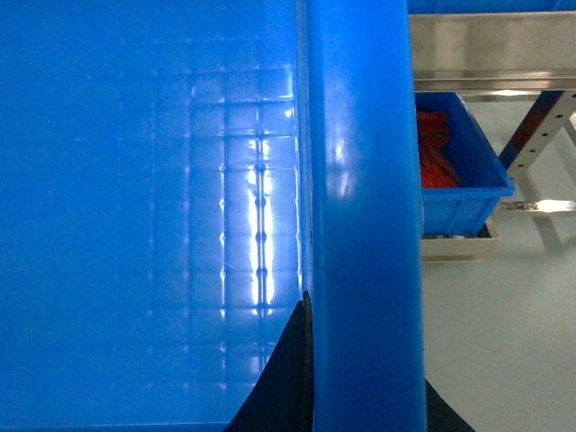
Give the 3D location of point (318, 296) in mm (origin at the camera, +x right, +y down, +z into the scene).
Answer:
(4, 13, 65)

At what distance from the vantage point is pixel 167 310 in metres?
0.213

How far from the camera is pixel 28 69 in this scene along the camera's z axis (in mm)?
240

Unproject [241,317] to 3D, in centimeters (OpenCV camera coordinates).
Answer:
(-3.1, 5.5, 21.1)

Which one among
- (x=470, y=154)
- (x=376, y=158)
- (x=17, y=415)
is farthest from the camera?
(x=470, y=154)

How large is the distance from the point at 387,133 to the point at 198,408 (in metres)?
0.198

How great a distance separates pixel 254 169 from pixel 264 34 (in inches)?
3.80

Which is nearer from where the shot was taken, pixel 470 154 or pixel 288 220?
pixel 288 220

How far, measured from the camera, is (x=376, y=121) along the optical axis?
64 mm

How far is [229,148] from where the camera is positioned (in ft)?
0.722

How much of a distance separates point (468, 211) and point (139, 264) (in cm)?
81.0

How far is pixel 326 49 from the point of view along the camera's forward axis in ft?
0.213

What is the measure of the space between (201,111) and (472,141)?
92.0 centimetres

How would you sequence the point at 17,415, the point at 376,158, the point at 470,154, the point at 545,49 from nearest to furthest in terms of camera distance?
the point at 376,158, the point at 17,415, the point at 545,49, the point at 470,154

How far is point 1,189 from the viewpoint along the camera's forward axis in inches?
8.72

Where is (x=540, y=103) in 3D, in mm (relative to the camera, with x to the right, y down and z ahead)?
(504, -244, 728)

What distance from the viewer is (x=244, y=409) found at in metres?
0.062

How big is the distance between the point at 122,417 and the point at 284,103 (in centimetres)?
21.3

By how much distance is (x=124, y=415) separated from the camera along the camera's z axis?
0.206 meters

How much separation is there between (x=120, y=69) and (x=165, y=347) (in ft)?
0.592

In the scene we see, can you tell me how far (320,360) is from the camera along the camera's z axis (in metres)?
0.064

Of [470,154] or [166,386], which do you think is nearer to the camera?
[166,386]

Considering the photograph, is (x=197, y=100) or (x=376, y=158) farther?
(x=197, y=100)
